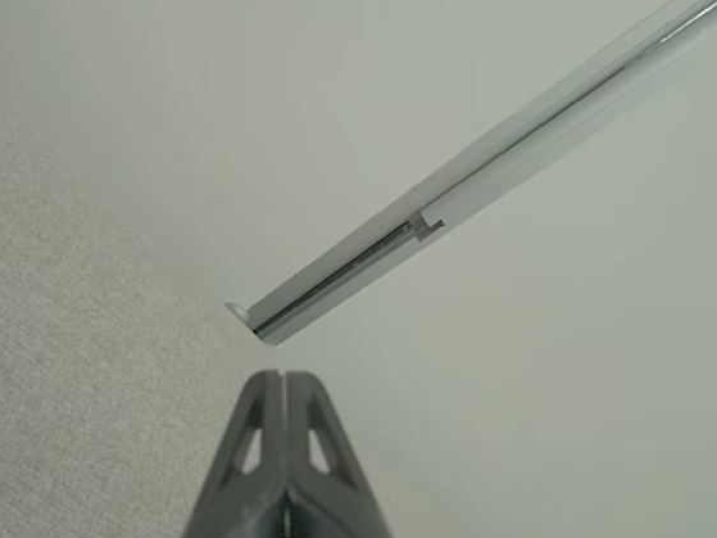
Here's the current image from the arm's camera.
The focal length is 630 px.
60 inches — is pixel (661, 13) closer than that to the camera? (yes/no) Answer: Yes.
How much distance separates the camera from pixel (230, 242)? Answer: About 30.3 inches.
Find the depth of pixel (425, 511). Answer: About 21.1 inches.
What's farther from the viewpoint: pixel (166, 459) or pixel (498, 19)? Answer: Pixel (498, 19).
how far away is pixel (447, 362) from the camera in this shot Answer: About 33.5 inches.
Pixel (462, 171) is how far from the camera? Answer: About 29.9 inches.
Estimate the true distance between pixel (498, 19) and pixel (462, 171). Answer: About 6.3 inches.
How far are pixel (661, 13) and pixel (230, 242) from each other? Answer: About 20.4 inches.
